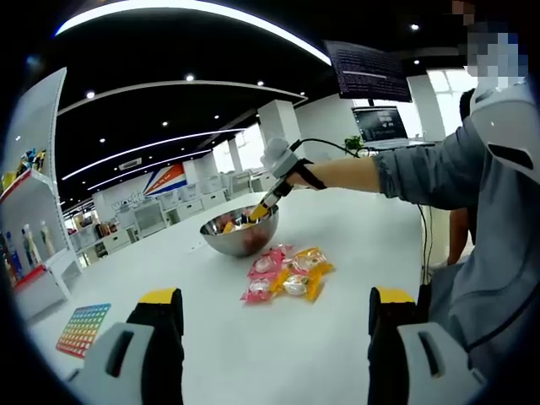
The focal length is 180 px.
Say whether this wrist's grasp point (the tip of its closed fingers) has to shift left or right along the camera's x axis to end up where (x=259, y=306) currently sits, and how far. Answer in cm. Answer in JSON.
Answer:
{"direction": "left", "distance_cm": 2.3}

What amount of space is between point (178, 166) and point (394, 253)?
23.583 feet

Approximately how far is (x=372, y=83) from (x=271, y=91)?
3.963 m

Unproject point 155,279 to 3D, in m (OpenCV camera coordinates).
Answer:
(-0.324, 0.198, 0.367)

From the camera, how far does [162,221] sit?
1.980 metres

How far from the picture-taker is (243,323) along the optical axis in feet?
0.694

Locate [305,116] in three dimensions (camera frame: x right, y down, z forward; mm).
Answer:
(928, -2798, 5064)

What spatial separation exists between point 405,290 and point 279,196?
30.4 cm

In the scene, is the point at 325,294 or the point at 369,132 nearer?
the point at 325,294

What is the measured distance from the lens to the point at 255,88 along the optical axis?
3249 mm

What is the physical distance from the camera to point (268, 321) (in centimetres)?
20.8

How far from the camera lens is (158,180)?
5.894 meters

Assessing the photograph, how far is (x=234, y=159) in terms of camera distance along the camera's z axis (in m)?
5.967

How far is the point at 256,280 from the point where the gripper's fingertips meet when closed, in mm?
175

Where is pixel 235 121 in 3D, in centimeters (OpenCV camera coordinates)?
(-130.4, -269.7, 518.2)

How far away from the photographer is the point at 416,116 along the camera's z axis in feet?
9.512

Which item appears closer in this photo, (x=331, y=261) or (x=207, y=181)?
(x=331, y=261)

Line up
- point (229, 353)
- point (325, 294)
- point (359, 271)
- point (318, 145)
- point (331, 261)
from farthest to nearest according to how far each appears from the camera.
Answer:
point (318, 145) → point (331, 261) → point (359, 271) → point (325, 294) → point (229, 353)

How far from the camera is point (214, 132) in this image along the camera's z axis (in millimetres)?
5377

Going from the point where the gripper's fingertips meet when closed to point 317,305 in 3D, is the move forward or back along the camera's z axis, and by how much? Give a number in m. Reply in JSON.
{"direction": "forward", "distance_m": 0.093}

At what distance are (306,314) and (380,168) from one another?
296 mm

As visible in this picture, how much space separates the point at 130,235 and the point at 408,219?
259.6 centimetres

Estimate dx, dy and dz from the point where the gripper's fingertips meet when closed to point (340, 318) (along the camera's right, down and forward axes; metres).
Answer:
(0.084, 0.093, 0.059)

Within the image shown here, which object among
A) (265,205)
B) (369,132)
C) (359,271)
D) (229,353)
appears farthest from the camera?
(369,132)

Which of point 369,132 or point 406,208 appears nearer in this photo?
point 406,208

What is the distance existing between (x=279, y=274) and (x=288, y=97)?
5232 millimetres

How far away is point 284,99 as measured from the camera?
14.707 ft
